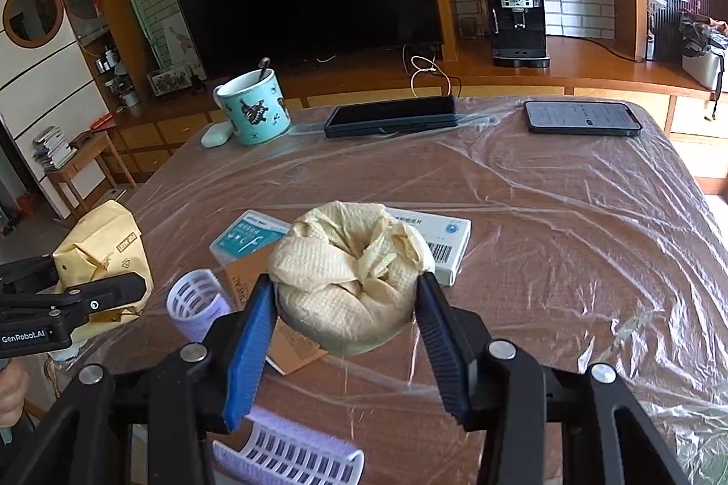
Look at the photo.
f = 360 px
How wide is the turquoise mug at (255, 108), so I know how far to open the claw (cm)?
8.3 cm.
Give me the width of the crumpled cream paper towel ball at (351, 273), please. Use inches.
2.0 in.
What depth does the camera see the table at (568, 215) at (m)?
0.247 m.
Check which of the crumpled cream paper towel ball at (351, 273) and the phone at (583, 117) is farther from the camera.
The phone.
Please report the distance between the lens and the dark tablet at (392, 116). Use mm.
403 mm.
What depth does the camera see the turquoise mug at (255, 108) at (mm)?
442 mm.
